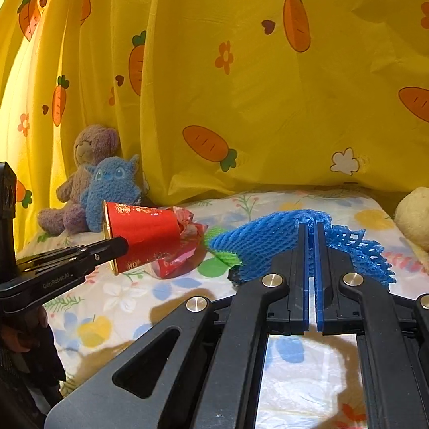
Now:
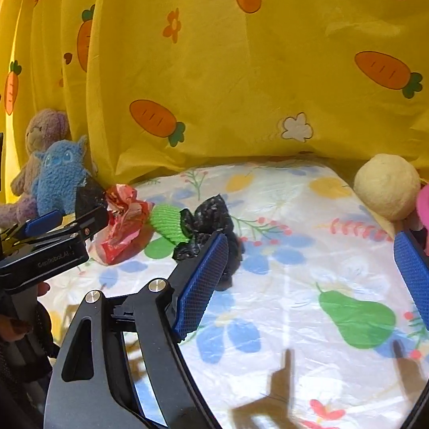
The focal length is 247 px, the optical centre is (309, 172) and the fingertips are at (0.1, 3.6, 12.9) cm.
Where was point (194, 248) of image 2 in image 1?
[249, 272]
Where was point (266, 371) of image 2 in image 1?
[308, 379]
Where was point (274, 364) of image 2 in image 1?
[316, 373]
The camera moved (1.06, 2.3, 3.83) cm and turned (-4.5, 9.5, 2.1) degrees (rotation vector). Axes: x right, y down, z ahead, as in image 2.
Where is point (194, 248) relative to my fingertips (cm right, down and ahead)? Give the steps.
Match in image 1: (249, 272)
Lens distortion: too large to triangulate
Depth by eye ≈ 25.7 cm
Right of the camera ≈ -13.4 cm
Down from the camera ≈ 8.9 cm
From the fingertips = (right, down, depth) - fingertips = (-13.4, 8.9, 25.7) - (0.1, 3.6, 12.9) = (-13.5, 5.3, 12.8) cm
Between the fingers? no
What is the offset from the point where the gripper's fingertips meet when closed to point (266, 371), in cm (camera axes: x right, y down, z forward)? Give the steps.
Match in image 1: (308, 379)
Lens distortion: too large to triangulate
Depth by eye ≈ 15.2 cm
Right of the camera ≈ -3.5 cm
Down from the camera ≈ 16.4 cm
From the fingertips = (right, down, depth) - fingertips = (-3.5, 16.4, 15.2) - (0.1, 3.6, 12.9) = (-3.6, 12.8, 2.3) cm
Between the fingers? no
